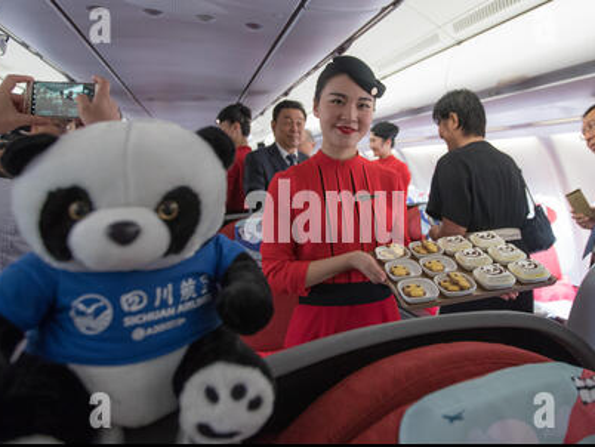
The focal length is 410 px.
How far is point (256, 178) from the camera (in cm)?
227.3
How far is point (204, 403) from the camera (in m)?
0.525
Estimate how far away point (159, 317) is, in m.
0.558
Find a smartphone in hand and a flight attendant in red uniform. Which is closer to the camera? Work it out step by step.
Smartphone in hand: pixel (55, 98), depth ~ 85.5 cm
Flight attendant in red uniform: pixel (335, 216), depth ~ 111.7 cm
Compare the depths: 85.5 < 111.7
Answer: smartphone in hand
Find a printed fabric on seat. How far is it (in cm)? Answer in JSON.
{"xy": [524, 410], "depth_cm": 59.0}
